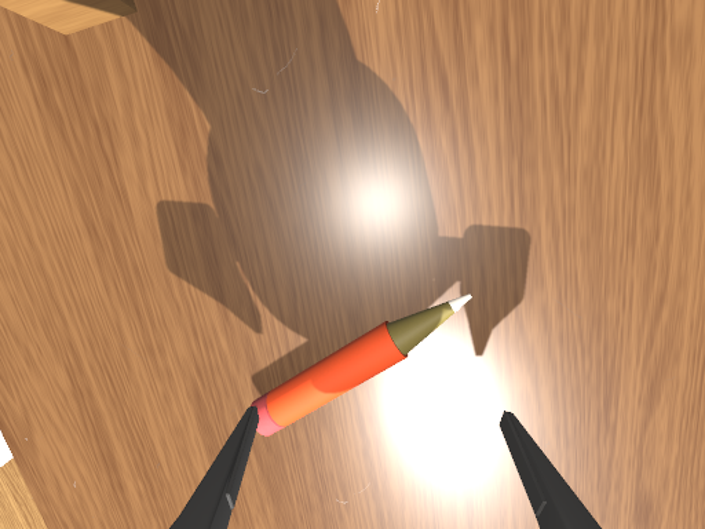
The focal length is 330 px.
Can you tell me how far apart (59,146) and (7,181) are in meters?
0.03

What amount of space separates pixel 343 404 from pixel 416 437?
0.04 meters

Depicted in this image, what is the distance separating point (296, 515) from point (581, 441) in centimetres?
15.1

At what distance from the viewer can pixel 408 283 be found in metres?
0.14

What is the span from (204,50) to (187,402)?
0.16m

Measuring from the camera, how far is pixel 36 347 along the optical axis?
0.550ft

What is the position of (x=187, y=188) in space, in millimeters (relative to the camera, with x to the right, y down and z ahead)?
(-69, -32, 140)

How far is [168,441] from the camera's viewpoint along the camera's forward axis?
17.6 centimetres

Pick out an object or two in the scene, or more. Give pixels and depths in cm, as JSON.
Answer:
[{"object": "marker", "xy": [349, 367], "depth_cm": 13.6}]

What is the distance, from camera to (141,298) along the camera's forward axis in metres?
0.15

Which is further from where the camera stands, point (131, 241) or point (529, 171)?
point (131, 241)

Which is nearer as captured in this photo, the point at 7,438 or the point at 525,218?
the point at 525,218

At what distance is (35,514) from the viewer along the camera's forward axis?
1.13 m

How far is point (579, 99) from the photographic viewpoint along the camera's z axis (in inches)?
4.69

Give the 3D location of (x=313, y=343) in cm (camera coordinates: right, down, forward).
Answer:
(-1.8, 3.7, 15.3)

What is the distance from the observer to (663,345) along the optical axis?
0.457 ft

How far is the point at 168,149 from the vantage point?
13.6cm

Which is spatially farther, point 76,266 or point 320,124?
point 76,266
